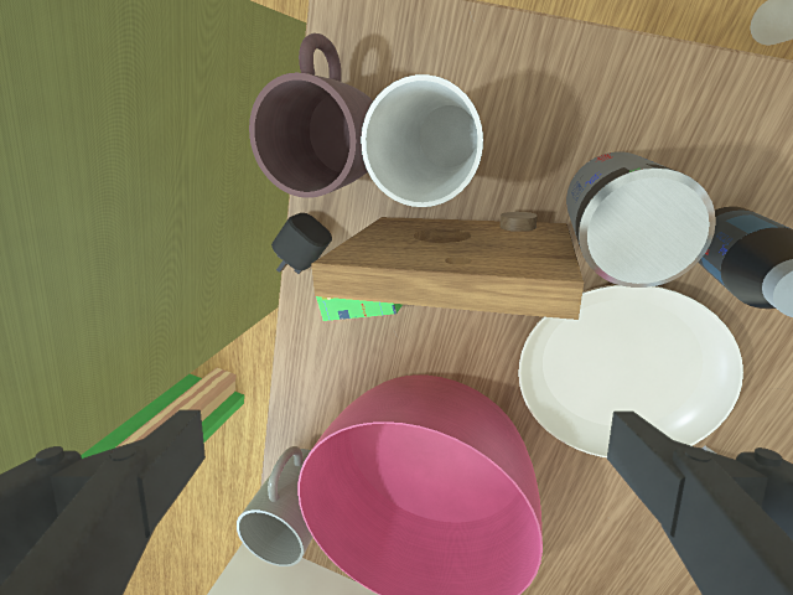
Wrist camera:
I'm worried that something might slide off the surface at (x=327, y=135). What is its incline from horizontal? 0°
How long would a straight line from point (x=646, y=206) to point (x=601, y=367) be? 8.1 inches
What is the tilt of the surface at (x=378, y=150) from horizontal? 83°
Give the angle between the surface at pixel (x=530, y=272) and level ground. 89°
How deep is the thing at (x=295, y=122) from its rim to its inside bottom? 3.1 inches
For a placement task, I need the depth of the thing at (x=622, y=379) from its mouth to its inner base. 0.8 inches
